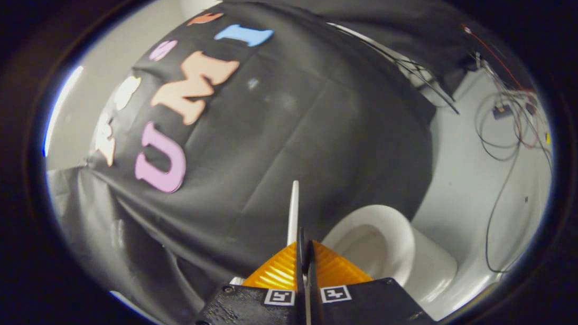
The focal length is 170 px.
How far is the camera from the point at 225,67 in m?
0.60

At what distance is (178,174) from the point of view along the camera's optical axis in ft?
2.20

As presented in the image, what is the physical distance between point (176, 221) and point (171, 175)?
259 mm

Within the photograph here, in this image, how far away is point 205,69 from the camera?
24.13 inches

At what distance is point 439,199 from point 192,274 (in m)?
1.05

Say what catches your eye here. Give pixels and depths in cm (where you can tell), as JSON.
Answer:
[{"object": "black cloth wall", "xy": [300, 131], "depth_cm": 60.0}, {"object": "toilet bowl", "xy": [379, 242]}]

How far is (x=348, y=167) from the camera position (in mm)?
593

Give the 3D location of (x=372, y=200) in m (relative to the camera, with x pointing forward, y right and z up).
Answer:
(0.590, 0.323, -0.169)

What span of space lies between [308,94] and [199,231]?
0.83 m

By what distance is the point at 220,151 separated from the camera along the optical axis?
25.03 inches

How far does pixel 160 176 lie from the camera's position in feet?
2.25

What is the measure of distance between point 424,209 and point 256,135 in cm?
72.5

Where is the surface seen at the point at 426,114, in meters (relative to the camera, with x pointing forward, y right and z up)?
(0.580, 0.643, 0.275)

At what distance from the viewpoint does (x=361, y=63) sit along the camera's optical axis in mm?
563

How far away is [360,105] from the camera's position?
22.57 inches
